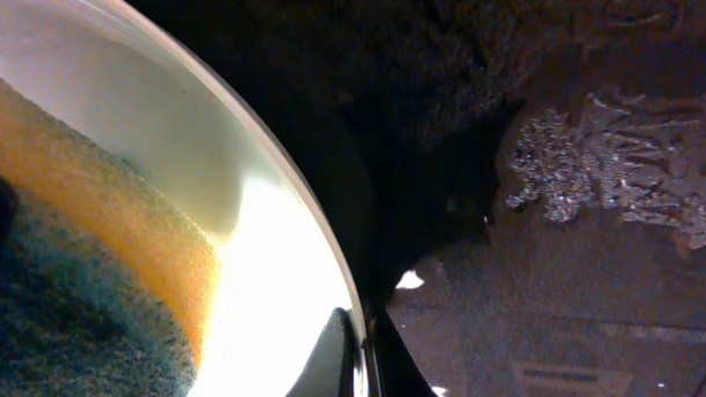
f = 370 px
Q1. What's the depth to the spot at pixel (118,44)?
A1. 7.5 centimeters.

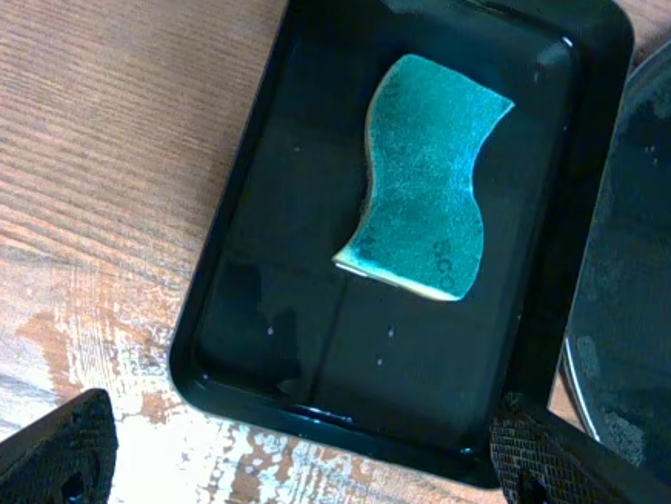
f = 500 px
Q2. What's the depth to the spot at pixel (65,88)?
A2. 25.2 centimeters.

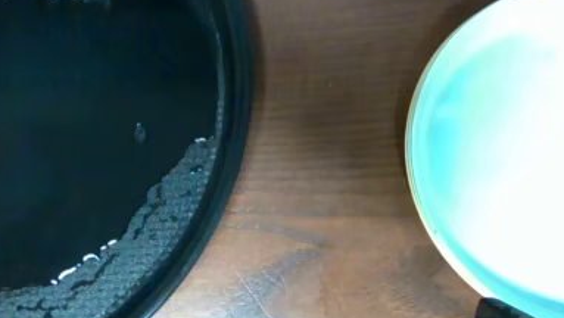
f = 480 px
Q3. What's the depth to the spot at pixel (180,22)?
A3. 28.8 centimeters.

